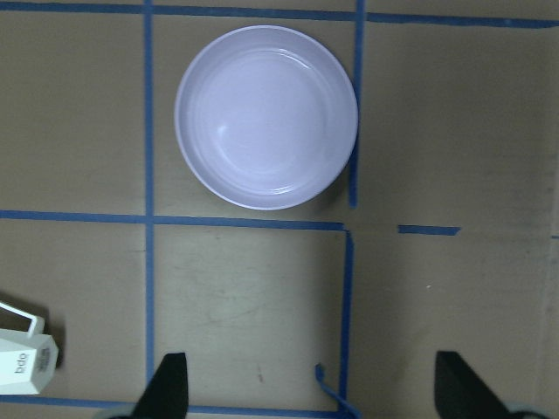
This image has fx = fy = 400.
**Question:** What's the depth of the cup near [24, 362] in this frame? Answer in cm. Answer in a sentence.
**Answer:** The camera is separated from the cup near [24, 362] by 44.4 cm.

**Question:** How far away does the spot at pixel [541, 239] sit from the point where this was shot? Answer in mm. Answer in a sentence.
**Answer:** The depth of the spot at pixel [541, 239] is 480 mm.

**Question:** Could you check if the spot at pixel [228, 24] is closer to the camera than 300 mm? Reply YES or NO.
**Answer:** NO

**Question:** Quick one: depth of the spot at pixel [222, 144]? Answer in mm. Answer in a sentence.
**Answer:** The distance from the camera to the spot at pixel [222, 144] is 467 mm.

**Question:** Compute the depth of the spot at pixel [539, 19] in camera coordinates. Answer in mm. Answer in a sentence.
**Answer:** The estimated depth of the spot at pixel [539, 19] from the camera is 453 mm.

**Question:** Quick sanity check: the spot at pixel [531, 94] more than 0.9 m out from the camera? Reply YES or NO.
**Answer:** NO

